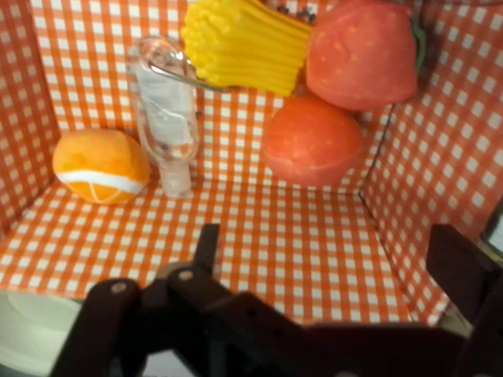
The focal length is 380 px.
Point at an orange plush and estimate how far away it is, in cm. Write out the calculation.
Location: (101, 167)
Opposite edges: (100, 129), (100, 203)
Span in pixels = 203 - 129 = 74 px
Real span: about 4.5 cm
Depth = focal length * real span / span in pixels = 380 * 4.5 / 74 = 23.1 cm
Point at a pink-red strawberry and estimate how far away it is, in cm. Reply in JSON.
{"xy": [360, 54], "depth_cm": 16.8}
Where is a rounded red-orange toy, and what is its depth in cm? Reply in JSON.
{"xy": [313, 141], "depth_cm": 20.0}
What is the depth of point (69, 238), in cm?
23.0
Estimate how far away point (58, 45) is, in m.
0.224
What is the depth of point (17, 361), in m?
0.404
